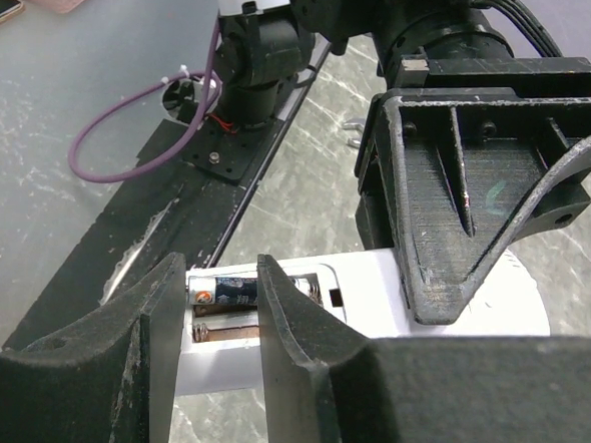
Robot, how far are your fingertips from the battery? 9 mm
